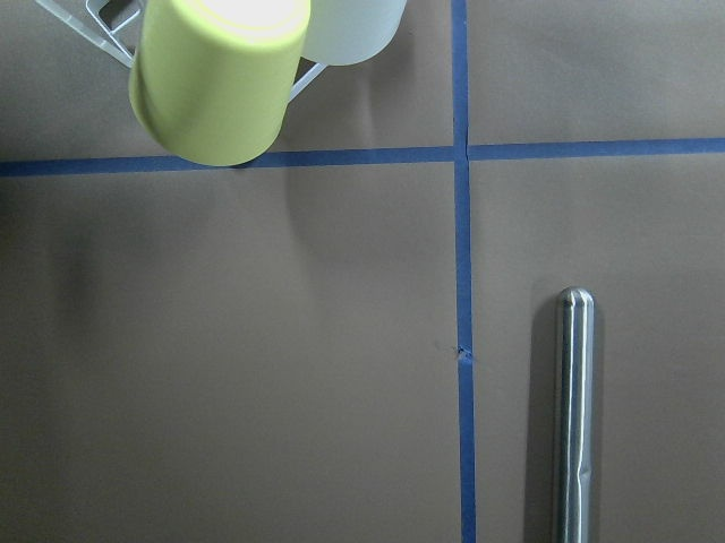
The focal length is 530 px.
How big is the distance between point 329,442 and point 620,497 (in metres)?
0.20

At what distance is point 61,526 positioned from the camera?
363 mm

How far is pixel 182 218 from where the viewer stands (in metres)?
0.35

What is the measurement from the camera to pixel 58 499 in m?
0.36

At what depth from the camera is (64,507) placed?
1.188 ft

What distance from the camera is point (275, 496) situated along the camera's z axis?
360 millimetres

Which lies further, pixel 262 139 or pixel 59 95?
pixel 59 95

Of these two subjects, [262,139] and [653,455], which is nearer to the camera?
[262,139]

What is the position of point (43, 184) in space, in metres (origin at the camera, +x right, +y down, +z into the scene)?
(-0.212, -0.060, 0.349)

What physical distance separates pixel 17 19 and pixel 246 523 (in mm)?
369

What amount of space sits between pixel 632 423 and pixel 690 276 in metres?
0.11

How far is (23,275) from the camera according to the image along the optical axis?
1.156 ft

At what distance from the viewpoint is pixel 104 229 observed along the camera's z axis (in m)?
0.35

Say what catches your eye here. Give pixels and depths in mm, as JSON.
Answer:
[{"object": "metal rod", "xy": [576, 413], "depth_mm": 338}]

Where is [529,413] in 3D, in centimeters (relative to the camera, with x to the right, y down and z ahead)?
(11.2, 9.3, 35.4)

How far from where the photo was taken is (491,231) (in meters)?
0.35

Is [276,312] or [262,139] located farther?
[276,312]

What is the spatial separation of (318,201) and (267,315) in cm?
8.3
